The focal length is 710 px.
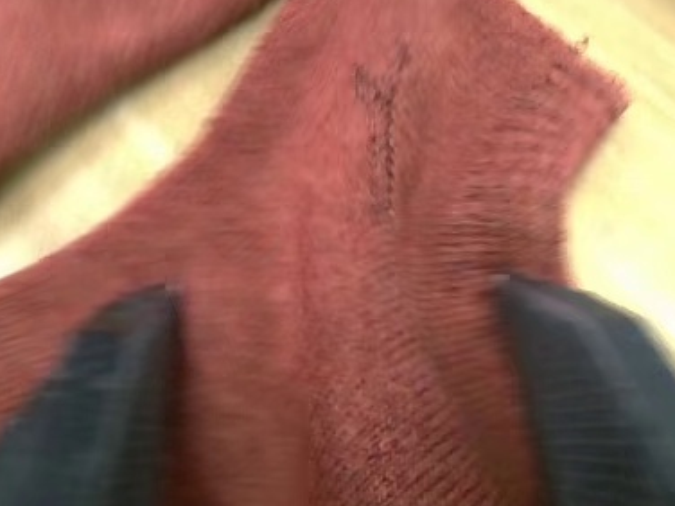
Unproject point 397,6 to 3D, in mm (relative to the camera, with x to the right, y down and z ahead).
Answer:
(10, -42, 119)

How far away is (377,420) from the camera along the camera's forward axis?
9.2 centimetres

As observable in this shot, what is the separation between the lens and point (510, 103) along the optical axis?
10.8 cm

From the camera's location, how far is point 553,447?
8.3cm

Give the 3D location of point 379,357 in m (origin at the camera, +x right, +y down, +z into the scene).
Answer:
(0.005, 0.014, 0.095)

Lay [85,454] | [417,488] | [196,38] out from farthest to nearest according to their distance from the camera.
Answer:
1. [196,38]
2. [417,488]
3. [85,454]

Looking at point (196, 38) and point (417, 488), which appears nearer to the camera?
point (417, 488)

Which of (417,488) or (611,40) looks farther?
(611,40)

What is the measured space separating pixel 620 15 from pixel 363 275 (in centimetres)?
7.2

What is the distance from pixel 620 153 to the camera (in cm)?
11.9

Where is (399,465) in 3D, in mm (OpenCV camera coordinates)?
(8, 27, 89)

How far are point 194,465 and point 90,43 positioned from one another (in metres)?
0.07

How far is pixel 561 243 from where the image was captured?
0.10 m

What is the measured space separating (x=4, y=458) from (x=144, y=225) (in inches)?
1.81

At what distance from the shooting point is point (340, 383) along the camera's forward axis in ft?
0.32

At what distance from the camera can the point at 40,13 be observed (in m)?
0.11

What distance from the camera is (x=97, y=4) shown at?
4.59 inches

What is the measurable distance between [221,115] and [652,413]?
7.5 centimetres

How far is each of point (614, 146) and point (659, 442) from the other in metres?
0.07

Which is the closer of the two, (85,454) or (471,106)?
(85,454)

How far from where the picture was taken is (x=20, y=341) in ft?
0.29

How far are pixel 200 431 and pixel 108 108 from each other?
57mm

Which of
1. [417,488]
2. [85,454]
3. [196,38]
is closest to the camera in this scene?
[85,454]
